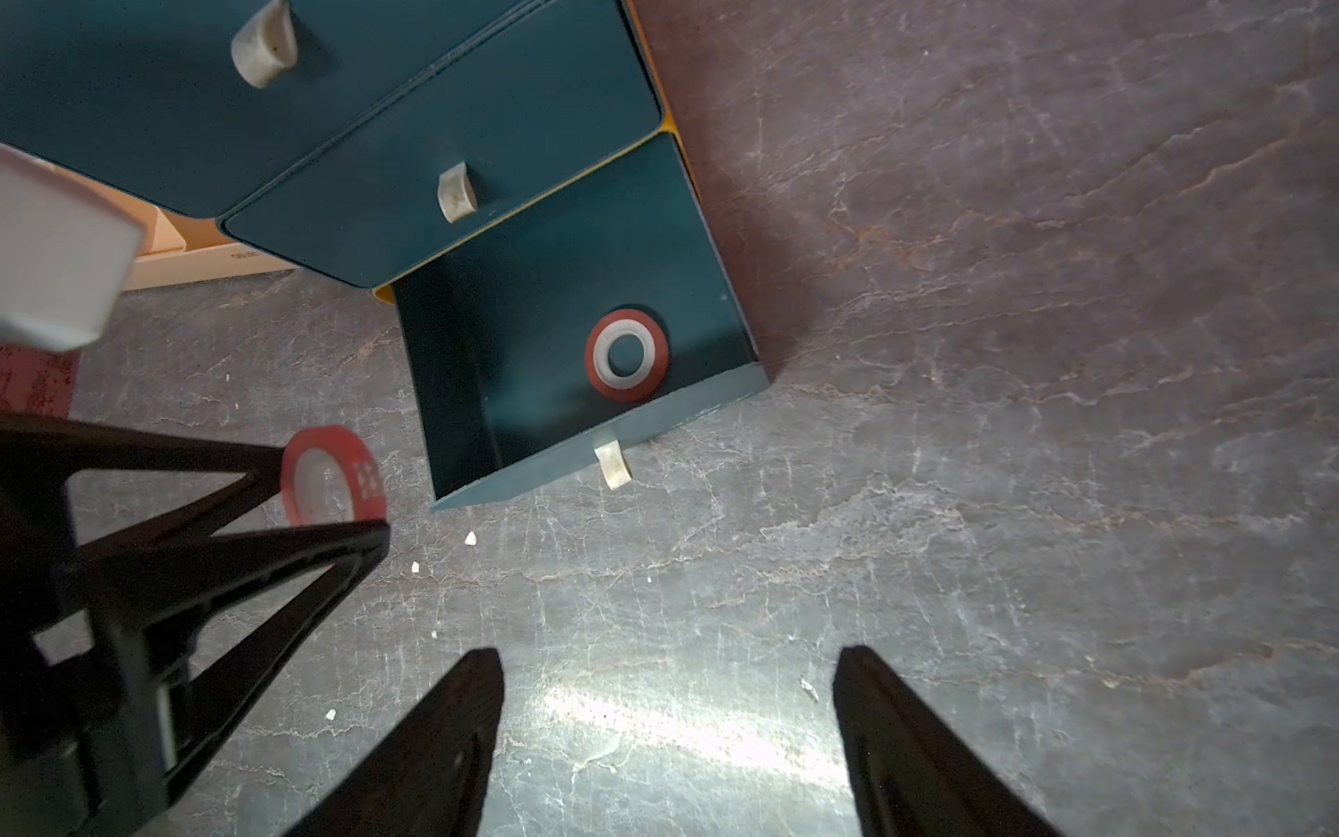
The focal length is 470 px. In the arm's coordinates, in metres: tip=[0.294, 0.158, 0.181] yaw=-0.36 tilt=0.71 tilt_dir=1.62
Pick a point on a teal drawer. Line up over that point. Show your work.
Teal drawer: at (541, 102)
Where the gripper would land: (765, 567)
Gap right in the picture ≈ -0.068 m
Gap up in the picture ≈ 0.180 m
Picture right, in the arm's axes = (cos(yaw), sin(yaw)) = (cos(-0.36), sin(-0.36)) = (0.936, -0.352)
Picture up, in the arm's axes = (-sin(yaw), cos(yaw)) = (0.352, 0.936)
Move = gap right × picture right + gap up × picture up = -0.068 × (0.936, -0.352) + 0.180 × (0.352, 0.936) = (0.000, 0.192) m
Goal = tip + move = (0.294, 0.158) + (0.000, 0.192) = (0.294, 0.350) m
Length of the move = √(0.000² + 0.192²) = 0.192 m
Already lined up (within 0.02 m)? 0.192 ≥ 0.02, so no
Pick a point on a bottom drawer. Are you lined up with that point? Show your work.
Bottom drawer: at (504, 306)
Where the gripper would land: (765, 567)
Gap right in the picture ≈ -0.170 m
Gap up in the picture ≈ 0.155 m
Picture right, in the arm's axes = (cos(yaw), sin(yaw)) = (cos(-0.36), sin(-0.36)) = (0.936, -0.352)
Picture up, in the arm's axes = (-sin(yaw), cos(yaw)) = (0.352, 0.936)
Move = gap right × picture right + gap up × picture up = -0.170 × (0.936, -0.352) + 0.155 × (0.352, 0.936) = (-0.105, 0.205) m
Goal = tip + move = (0.294, 0.158) + (-0.105, 0.205) = (0.189, 0.363) m
Length of the move = √((-0.105)² + 0.205²) = 0.230 m
Lined up (within 0.02 m)? 0.230 ≥ 0.02, so no
